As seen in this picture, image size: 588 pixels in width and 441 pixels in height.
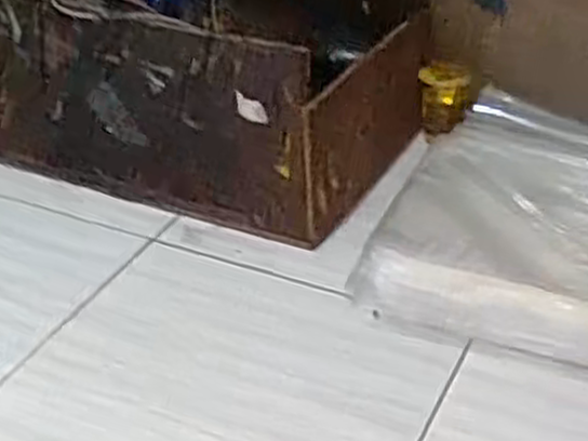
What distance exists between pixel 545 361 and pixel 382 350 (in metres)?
0.158

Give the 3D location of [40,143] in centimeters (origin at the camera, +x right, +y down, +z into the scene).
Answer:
(-31.6, -9.5, 111.0)

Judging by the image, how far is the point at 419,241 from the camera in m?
0.913

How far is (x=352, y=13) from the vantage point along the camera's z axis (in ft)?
3.644

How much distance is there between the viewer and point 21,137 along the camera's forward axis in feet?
3.648

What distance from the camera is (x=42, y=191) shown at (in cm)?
109.7

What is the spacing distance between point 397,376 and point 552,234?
24.8 centimetres

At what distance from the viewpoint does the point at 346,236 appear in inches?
40.17

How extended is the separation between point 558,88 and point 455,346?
0.424m

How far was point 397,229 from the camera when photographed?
93.5 cm

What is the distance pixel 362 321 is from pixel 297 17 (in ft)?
1.522

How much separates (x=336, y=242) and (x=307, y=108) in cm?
17.6

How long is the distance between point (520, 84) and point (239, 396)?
1.870 feet

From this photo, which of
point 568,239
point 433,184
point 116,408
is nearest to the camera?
point 116,408

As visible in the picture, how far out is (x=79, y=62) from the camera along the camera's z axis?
101.2cm

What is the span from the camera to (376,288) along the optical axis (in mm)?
895

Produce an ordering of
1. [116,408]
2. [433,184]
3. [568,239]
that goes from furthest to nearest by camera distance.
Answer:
[433,184], [568,239], [116,408]

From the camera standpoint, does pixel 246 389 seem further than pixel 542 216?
No

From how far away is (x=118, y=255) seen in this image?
96.6 centimetres

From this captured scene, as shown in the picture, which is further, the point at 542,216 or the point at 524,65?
the point at 524,65

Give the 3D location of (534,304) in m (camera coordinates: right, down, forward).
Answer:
(0.239, 0.083, 0.833)

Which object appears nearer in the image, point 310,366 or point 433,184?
point 310,366

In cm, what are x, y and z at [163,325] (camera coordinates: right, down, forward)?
(-13.5, 11.0, 89.2)
